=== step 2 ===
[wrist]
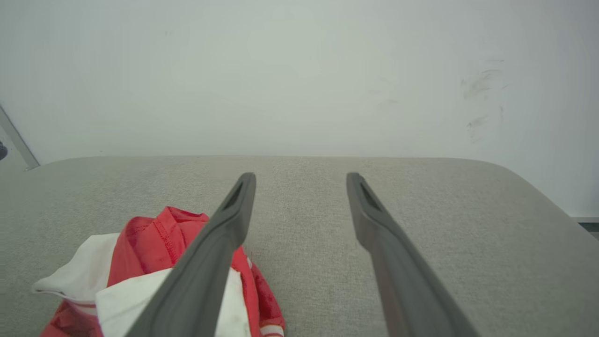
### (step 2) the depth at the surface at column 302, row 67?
That's 545 millimetres.

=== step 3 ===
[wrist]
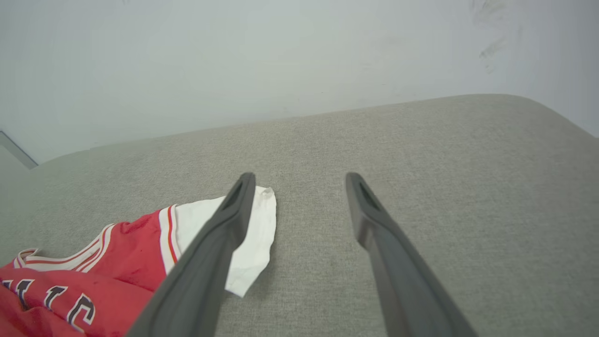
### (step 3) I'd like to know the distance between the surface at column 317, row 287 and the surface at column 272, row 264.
~45 millimetres

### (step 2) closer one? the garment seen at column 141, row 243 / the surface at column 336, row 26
Closer: the garment seen at column 141, row 243

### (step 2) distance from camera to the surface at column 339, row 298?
215 millimetres or so.

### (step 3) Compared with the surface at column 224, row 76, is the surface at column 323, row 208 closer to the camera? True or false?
true

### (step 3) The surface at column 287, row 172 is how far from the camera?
The depth is 293 millimetres.

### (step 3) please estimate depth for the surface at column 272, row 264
203 millimetres, roughly.

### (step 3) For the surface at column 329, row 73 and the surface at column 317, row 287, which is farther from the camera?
Farther: the surface at column 329, row 73

